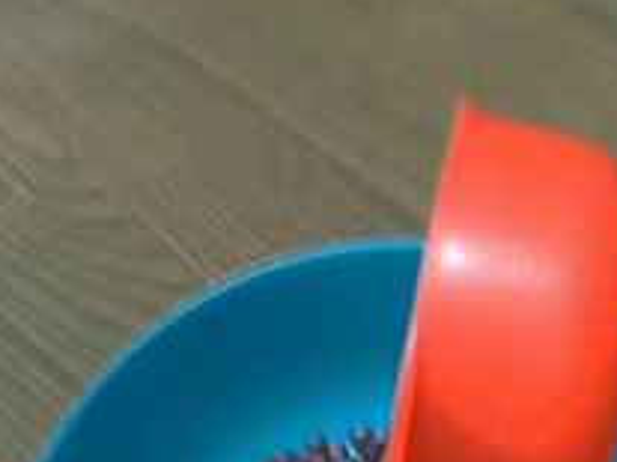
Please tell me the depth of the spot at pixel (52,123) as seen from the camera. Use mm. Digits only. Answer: 538
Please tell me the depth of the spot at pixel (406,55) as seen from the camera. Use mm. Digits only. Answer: 520
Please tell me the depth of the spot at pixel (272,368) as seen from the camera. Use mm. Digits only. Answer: 293
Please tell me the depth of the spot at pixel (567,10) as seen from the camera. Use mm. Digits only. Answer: 520
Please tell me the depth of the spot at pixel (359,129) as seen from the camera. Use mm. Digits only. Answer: 483
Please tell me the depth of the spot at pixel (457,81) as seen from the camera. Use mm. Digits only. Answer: 495
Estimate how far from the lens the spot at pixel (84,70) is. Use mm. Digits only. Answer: 567
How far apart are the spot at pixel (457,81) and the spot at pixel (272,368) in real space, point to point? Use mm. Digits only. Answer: 249
